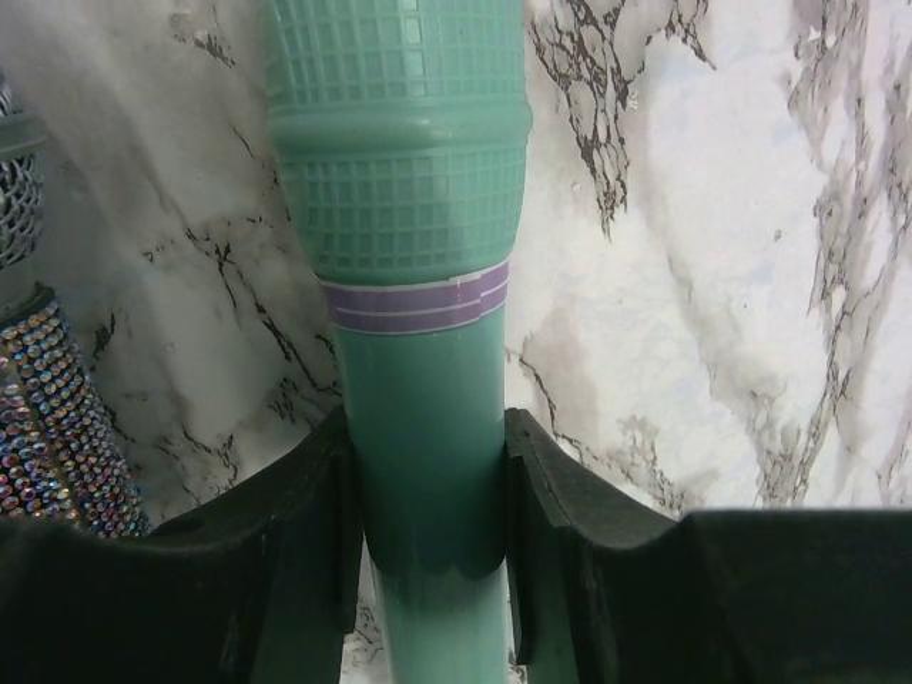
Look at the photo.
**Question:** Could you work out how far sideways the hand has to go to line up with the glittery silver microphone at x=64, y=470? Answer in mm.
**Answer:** left: 60 millimeters

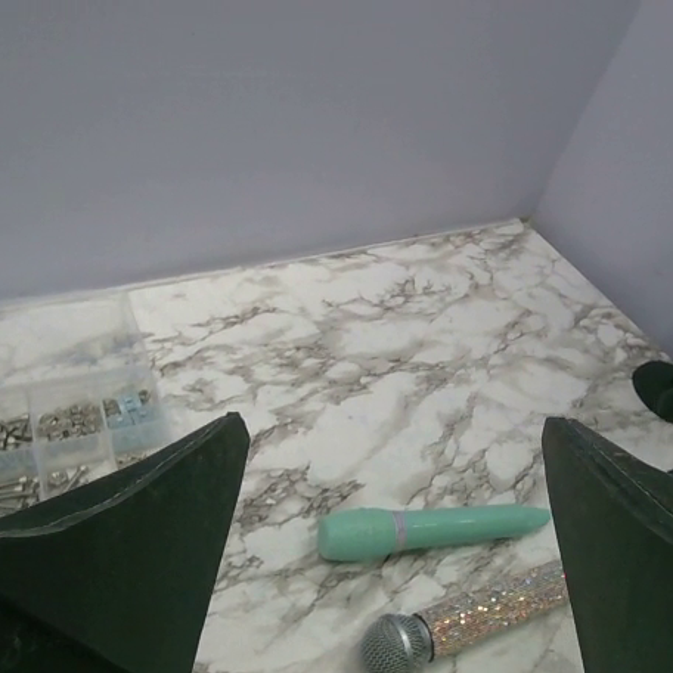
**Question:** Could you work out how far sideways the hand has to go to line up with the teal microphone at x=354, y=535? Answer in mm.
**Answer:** left: 51 millimeters

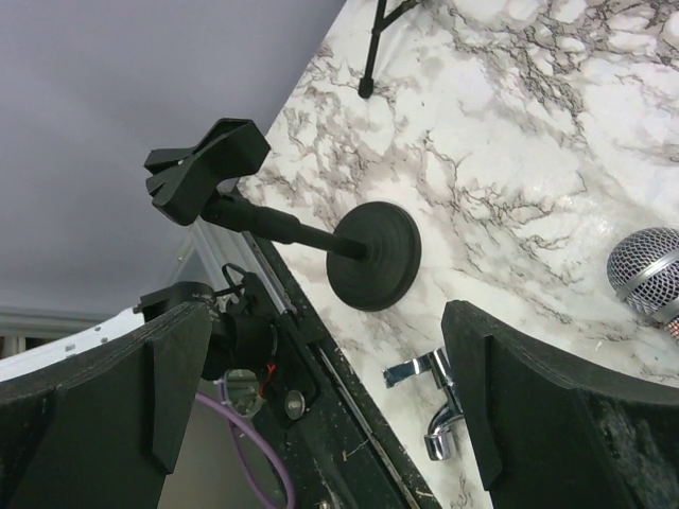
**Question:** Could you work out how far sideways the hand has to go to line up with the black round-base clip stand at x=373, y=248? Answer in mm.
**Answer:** right: 38 millimeters

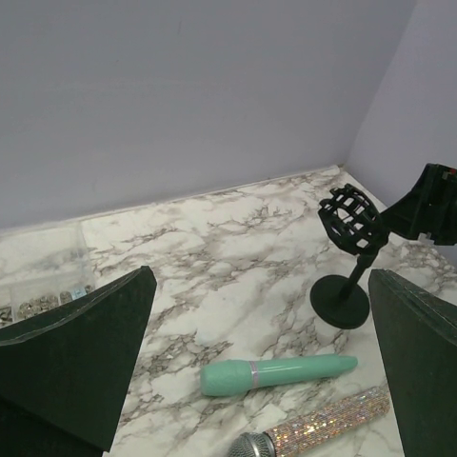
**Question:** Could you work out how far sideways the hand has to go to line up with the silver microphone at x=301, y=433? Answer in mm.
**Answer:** right: 33 millimeters

